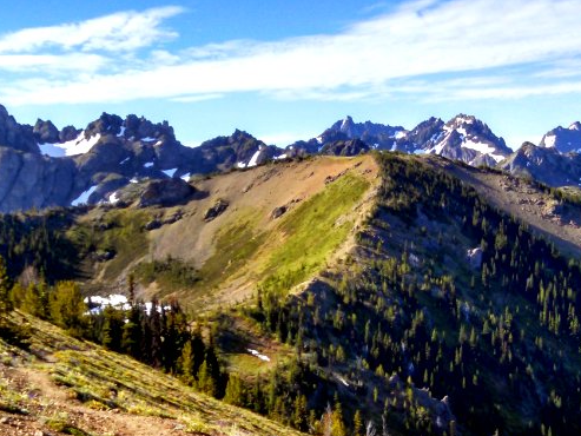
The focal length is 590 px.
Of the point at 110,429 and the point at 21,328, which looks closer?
the point at 110,429

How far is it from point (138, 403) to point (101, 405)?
16.2 ft

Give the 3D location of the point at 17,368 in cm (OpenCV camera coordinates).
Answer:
(-1691, 930, 3560)

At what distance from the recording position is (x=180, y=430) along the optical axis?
25.6 metres

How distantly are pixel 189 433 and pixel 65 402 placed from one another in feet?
25.4

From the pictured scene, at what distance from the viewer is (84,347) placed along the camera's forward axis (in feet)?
218

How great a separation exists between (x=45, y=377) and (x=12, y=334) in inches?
623

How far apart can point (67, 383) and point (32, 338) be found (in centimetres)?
2073

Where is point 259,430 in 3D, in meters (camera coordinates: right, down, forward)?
(-2.51, 17.22, 46.82)

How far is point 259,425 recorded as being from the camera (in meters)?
52.6

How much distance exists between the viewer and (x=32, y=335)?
55230 mm

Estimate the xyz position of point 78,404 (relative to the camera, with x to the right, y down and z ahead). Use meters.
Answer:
(-10.75, 9.46, 29.14)

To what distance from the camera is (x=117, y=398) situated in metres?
33.7

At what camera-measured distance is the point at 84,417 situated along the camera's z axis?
25586 mm

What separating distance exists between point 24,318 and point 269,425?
110ft

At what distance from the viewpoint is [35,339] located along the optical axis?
52.9 m

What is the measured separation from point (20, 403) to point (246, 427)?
863 inches

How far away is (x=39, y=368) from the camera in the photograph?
37.4 metres

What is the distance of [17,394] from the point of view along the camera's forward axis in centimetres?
2742
